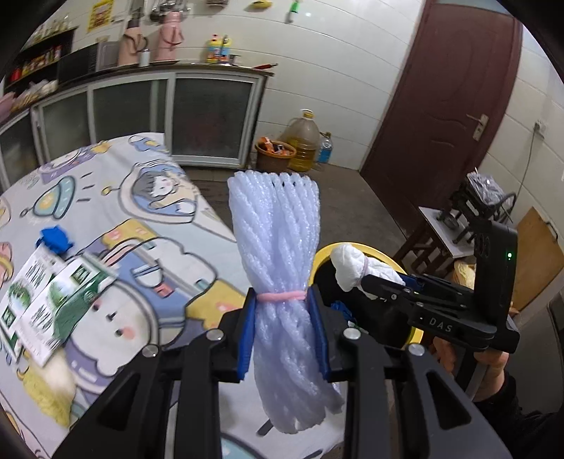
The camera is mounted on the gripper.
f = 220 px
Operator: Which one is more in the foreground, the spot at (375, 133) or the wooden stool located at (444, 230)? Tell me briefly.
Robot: The wooden stool located at (444, 230) sits closer.
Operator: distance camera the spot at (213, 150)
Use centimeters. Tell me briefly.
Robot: I'd say 119.5 centimeters.
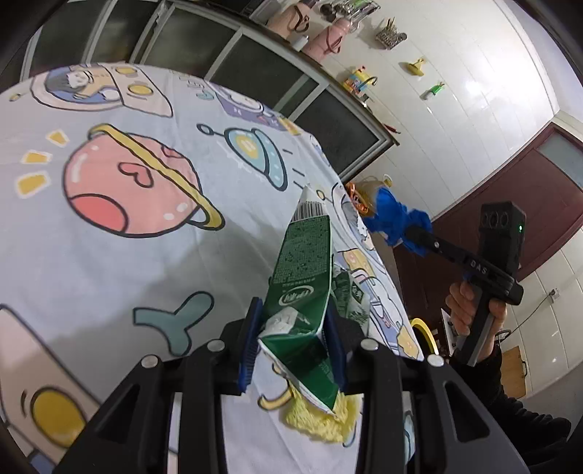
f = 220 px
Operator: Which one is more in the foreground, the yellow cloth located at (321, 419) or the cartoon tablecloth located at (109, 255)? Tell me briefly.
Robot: The cartoon tablecloth sits closer.
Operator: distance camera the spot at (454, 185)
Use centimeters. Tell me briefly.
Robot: I'd say 169.0 centimeters.
